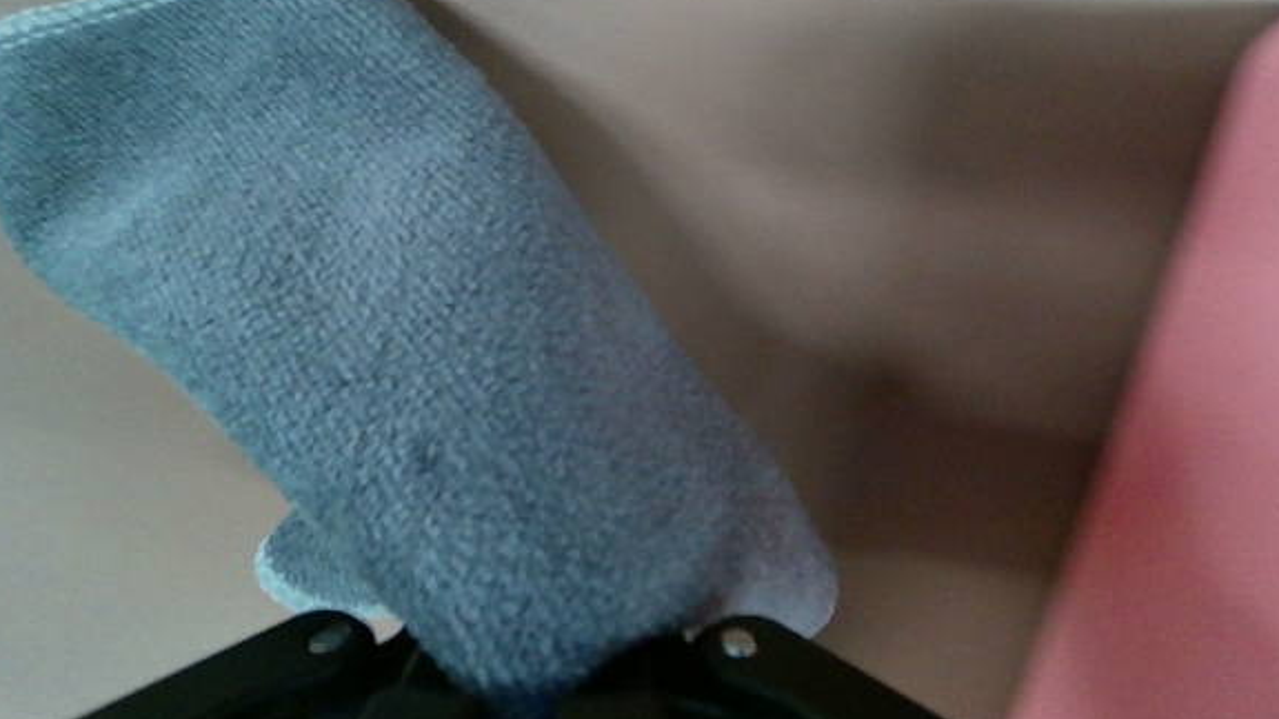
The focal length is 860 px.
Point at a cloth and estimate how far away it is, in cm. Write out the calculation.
Pixel: (383, 367)
Edges: (242, 449), (573, 202)
Apparent size = sqrt((573 - 242)^2 + (449 - 202)^2) = 413 px
Real size: about 6.1 cm
Distance from the camera = focal length * real size / apparent size = 860 * 6.1 / 413 = 12.7 cm
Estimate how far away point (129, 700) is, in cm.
9.9
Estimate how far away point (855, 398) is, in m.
0.189
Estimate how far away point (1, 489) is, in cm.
24.7
